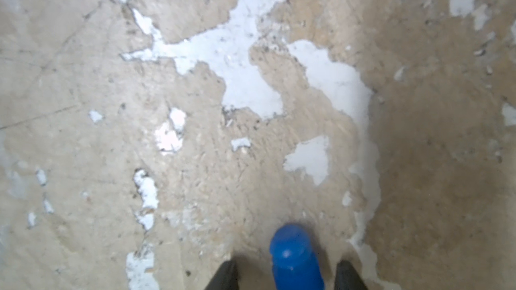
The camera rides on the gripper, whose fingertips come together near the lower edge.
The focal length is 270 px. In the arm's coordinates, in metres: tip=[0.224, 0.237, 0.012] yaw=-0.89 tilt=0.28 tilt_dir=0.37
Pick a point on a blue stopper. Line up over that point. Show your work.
Blue stopper: at (298, 279)
Where the gripper would land: (286, 278)
Offset right in the picture ≈ 0.004 m
Offset up in the picture ≈ 0.006 m
Picture right, in the arm's axes = (cos(yaw), sin(yaw)) = (cos(-0.89), sin(-0.89)) = (0.629, -0.777)
Picture up, in the arm's axes = (-sin(yaw), cos(yaw)) = (0.777, 0.629)
Move = offset right * picture right + offset up * picture up = 0.004 * (0.629, -0.777) + 0.006 * (0.777, 0.629) = (0.007, 0.001) m
Goal = tip + move = (0.224, 0.237) + (0.007, 0.001) = (0.231, 0.238) m
Length of the move = sqrt(0.007^2 + 0.001^2) = 0.007 m
Lined up already (within 0.02 m)? 0.007 < 0.02, so yes
